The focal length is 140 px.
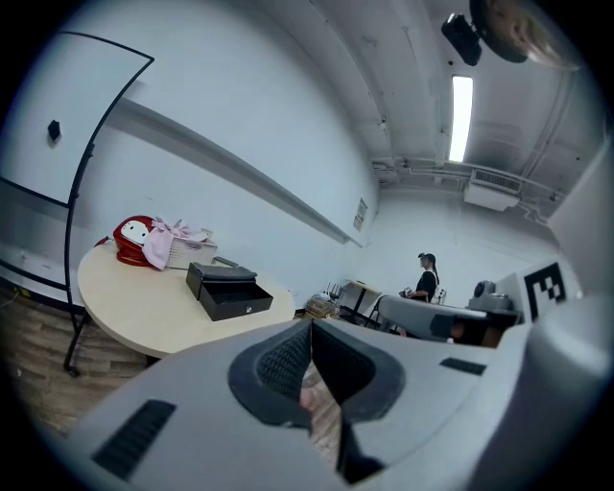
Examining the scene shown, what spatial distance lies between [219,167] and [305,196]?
33.58 inches

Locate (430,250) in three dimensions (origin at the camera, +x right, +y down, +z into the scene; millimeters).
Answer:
(2277, 88, 2260)

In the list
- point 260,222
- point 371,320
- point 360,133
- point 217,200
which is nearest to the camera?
point 217,200

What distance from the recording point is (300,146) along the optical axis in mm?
1260

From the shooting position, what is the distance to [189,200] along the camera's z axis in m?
0.844

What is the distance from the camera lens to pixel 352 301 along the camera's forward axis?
2738mm

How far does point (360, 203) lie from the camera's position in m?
2.439

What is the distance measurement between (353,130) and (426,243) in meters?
2.373

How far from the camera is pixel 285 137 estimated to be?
1116 millimetres

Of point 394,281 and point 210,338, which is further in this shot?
point 394,281

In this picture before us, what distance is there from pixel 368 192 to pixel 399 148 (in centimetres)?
98.4

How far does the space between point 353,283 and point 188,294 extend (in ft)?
8.910

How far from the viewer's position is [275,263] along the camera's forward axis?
1574mm

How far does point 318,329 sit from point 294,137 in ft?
5.067

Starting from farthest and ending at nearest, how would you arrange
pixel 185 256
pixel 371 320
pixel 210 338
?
pixel 371 320, pixel 185 256, pixel 210 338

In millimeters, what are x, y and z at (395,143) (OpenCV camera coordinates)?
(1445, -1723, 1905)

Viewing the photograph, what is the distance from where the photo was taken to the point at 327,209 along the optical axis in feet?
5.898

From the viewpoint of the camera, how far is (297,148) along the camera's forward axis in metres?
1.245

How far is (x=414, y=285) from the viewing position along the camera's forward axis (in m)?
2.264

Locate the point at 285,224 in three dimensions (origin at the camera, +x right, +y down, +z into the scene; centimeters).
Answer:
(-25.8, -23.1, 154.3)

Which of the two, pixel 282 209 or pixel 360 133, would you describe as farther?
pixel 360 133

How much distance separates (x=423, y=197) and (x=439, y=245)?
43.22 inches

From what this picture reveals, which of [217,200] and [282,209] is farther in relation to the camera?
[282,209]
